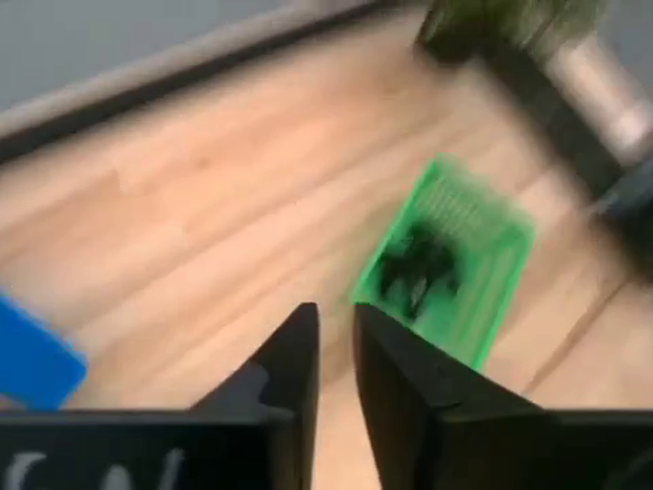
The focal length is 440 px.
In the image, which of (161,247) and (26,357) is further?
(161,247)

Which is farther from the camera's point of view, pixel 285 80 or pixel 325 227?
pixel 285 80

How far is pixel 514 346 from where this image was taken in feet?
1.378

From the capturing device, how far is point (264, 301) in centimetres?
35.0

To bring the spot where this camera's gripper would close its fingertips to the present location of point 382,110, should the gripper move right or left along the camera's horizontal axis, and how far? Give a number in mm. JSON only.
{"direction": "right", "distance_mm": 54}

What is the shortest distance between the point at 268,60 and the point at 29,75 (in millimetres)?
208

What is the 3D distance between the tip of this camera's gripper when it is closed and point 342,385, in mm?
258

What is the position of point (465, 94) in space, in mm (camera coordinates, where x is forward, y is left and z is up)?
(509, -156, 170)

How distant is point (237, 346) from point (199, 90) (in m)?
0.229

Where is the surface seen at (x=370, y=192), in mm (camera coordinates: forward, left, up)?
(420, -41, 49)

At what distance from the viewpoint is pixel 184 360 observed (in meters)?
0.315

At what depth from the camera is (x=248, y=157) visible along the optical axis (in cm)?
38.7

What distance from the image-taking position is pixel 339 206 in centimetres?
40.3

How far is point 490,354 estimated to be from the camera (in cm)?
40.7

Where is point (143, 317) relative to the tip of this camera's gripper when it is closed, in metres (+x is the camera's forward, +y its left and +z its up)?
(0.204, 0.137, -0.033)

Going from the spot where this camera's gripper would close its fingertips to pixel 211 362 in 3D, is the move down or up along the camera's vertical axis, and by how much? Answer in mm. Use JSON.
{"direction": "down", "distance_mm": 67}

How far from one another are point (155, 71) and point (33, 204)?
0.148 m

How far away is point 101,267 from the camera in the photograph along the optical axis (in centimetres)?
31.5

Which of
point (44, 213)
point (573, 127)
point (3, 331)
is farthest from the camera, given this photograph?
point (573, 127)

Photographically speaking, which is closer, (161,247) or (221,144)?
(161,247)

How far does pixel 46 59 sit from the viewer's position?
0.348 meters

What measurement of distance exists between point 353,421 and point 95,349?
19.9 cm

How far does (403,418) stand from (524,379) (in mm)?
393

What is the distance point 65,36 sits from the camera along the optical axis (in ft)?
1.183

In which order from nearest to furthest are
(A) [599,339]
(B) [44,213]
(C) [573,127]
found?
1. (B) [44,213]
2. (A) [599,339]
3. (C) [573,127]

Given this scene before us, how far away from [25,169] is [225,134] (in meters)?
0.160

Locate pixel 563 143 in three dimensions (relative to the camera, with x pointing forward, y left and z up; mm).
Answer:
(516, -268, 115)
